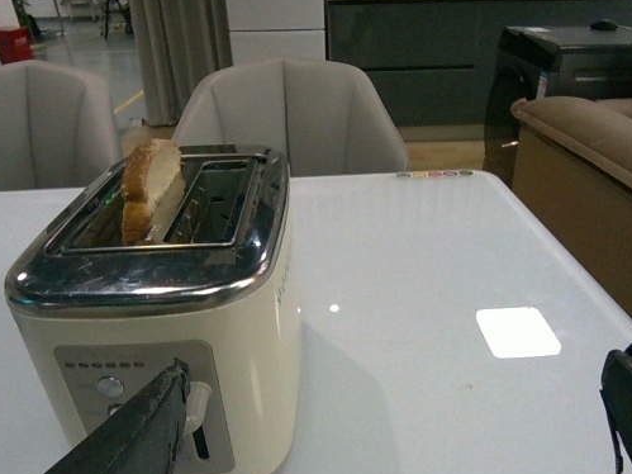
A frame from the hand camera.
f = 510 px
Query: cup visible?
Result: no
Query: Measured from the camera, is the bread at 152,189 farther than the point at 210,280?
Result: yes
Query: distance from camera to the point at 375,268?
Result: 62.7 centimeters
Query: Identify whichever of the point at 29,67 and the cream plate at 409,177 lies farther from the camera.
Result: I don't see any cream plate in this image.
